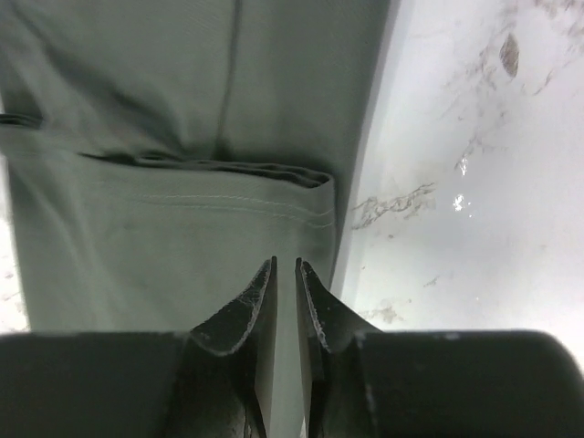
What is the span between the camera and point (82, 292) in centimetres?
24.3

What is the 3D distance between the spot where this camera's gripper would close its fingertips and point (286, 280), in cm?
3.5

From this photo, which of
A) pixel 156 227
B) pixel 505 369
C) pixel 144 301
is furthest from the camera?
pixel 144 301

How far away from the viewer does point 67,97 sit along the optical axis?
196 millimetres

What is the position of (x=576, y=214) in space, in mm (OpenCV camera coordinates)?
(110, -2, 135)

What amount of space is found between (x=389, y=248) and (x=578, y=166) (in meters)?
0.08

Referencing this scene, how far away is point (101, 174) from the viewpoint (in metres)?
0.20

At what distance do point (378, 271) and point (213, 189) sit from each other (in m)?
0.09

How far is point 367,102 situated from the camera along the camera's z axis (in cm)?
14.8

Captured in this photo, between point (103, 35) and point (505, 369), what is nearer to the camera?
point (505, 369)

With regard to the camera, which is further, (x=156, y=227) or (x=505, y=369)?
(x=156, y=227)

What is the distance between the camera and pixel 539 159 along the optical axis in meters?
0.13

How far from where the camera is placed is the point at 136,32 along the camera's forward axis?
173 mm

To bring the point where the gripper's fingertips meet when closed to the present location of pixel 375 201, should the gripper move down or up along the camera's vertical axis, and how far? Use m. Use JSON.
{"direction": "up", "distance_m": 0.029}

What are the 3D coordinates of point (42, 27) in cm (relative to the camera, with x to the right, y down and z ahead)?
(-13.4, -10.4, 19.1)

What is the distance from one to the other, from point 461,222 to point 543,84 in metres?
0.06

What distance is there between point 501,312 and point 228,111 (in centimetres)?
15.4

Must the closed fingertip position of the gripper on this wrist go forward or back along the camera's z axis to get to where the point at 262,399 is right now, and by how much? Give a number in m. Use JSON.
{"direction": "back", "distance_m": 0.062}

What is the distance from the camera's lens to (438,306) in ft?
0.54

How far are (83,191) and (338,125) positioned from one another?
154mm

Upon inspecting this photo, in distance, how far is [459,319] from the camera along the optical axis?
0.17 metres

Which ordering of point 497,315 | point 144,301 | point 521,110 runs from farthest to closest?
point 144,301 > point 497,315 > point 521,110

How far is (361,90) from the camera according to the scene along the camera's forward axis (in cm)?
14.7

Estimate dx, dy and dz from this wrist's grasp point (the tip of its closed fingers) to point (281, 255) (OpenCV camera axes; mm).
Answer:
(-2, -3, 29)

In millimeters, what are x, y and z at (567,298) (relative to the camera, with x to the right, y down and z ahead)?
(114, 33, 146)

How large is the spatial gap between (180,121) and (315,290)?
11.7cm

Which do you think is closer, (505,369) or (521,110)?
(505,369)
